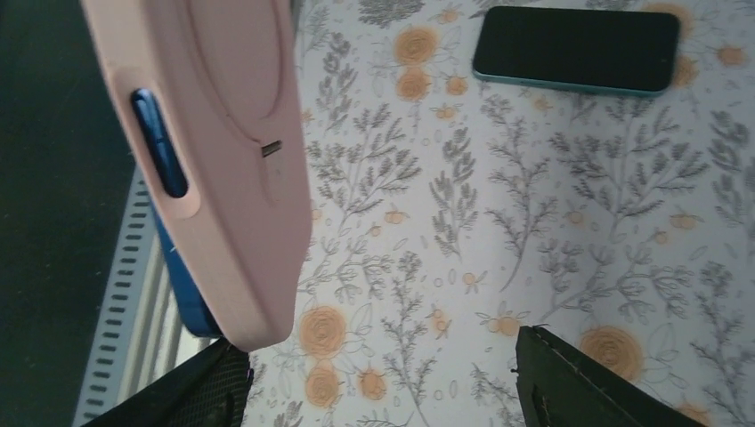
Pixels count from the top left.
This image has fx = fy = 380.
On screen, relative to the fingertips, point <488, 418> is lower.
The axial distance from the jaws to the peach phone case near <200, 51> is 0.7 centimetres.
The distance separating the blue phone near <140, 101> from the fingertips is 7.5 centimetres.
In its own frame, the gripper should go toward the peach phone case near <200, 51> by 3.7 centimetres to the left and 6.9 centimetres up.
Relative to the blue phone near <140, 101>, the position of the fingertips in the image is lower.
